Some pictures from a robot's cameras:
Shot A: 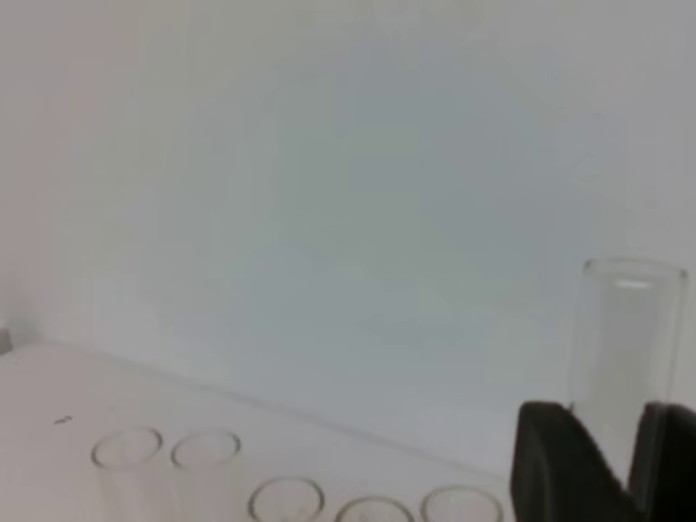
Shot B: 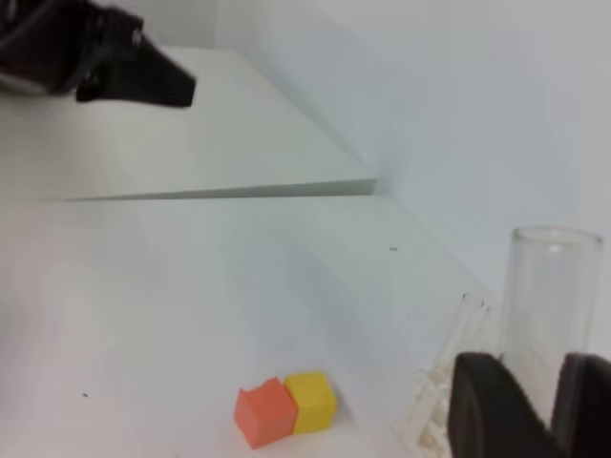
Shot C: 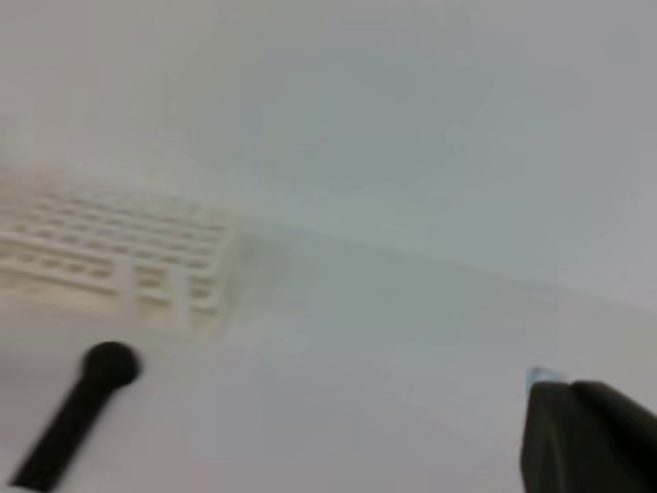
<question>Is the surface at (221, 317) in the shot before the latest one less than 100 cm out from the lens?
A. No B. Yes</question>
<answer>B</answer>
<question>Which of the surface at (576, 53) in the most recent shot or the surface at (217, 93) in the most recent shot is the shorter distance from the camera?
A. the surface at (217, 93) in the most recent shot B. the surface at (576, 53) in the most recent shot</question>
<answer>B</answer>
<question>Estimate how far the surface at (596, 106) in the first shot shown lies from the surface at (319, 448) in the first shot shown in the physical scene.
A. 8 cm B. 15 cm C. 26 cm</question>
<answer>C</answer>
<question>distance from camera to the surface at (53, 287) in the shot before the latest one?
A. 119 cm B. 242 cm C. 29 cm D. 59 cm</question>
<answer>D</answer>
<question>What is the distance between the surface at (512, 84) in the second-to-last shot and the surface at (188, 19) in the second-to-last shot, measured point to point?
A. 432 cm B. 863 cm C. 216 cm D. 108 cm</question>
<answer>D</answer>
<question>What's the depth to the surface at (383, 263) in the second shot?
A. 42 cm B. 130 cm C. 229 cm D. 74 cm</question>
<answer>D</answer>
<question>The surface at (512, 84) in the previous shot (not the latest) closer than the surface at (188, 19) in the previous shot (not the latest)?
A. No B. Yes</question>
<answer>B</answer>
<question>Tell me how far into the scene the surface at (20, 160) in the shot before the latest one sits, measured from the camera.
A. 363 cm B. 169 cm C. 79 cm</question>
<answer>C</answer>
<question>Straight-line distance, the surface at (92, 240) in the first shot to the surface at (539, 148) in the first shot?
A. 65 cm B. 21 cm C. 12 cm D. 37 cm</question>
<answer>D</answer>
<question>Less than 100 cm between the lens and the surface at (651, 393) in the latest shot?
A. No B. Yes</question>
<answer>B</answer>
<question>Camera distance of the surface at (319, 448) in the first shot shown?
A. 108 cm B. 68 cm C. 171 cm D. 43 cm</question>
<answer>D</answer>
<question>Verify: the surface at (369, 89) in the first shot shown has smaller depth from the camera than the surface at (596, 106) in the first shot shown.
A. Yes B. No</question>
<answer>B</answer>
